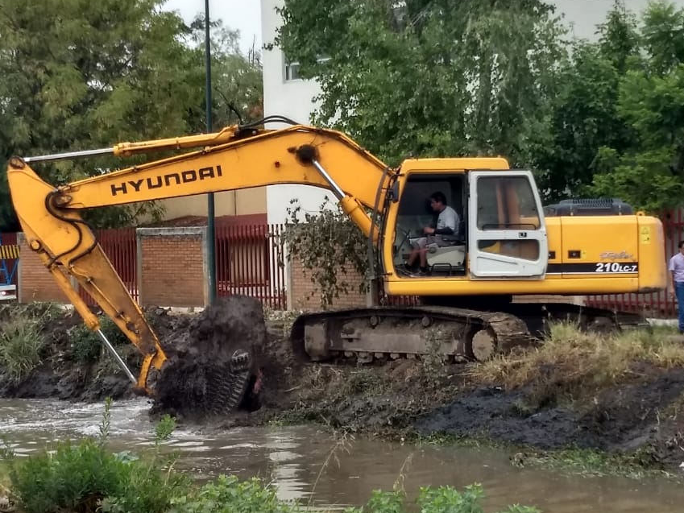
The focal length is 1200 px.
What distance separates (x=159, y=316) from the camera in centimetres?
2269

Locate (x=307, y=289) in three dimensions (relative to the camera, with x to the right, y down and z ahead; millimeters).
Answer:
(-745, 710, 25739)

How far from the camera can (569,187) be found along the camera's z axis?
998 inches

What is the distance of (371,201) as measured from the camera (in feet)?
55.2

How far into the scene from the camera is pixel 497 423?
14054mm

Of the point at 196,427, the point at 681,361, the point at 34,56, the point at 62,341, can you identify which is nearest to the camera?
the point at 681,361

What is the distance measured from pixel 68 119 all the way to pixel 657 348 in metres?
22.6

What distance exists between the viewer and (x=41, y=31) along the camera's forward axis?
33774 mm

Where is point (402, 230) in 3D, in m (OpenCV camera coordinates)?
(0.84, -0.36, 16.86)

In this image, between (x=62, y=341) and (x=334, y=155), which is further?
(x=62, y=341)

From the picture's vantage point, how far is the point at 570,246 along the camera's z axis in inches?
653

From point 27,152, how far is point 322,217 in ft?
48.8

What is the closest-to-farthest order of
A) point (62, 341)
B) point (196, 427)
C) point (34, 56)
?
point (196, 427) → point (62, 341) → point (34, 56)

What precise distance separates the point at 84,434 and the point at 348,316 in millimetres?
4174

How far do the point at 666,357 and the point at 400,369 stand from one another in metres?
3.91

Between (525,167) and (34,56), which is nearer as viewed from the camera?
(525,167)

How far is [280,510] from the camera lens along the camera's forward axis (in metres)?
8.39

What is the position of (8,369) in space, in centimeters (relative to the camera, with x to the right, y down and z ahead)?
(-620, 210, 2196)

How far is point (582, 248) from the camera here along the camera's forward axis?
16.6 metres

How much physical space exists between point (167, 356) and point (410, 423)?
13.4 feet

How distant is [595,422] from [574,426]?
0.82ft

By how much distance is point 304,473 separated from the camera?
41.0 feet
